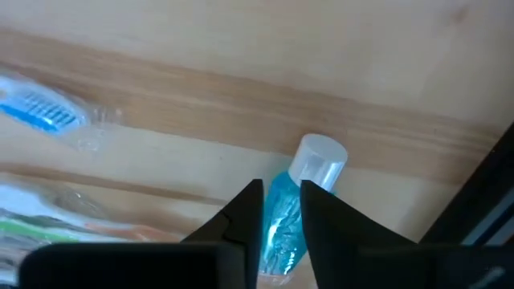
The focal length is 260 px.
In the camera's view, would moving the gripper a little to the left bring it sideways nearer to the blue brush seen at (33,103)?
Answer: Yes.
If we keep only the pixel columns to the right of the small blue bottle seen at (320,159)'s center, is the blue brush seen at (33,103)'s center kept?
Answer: No.
